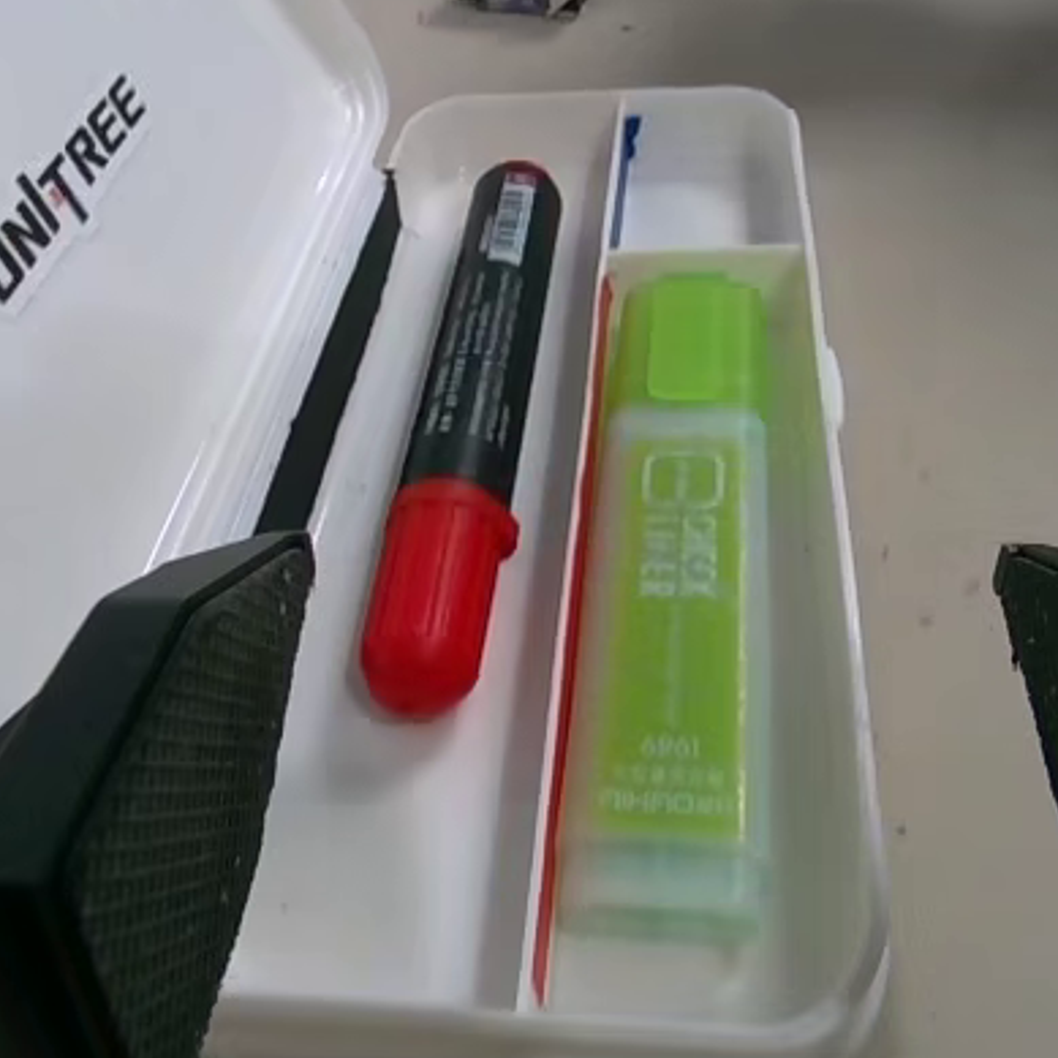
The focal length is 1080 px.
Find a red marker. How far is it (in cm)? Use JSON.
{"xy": [452, 529], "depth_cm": 15.6}
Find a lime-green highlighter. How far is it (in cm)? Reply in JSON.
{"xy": [662, 860], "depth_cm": 12.2}
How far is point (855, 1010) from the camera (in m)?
0.116
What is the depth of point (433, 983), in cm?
13.2
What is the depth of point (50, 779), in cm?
6.1
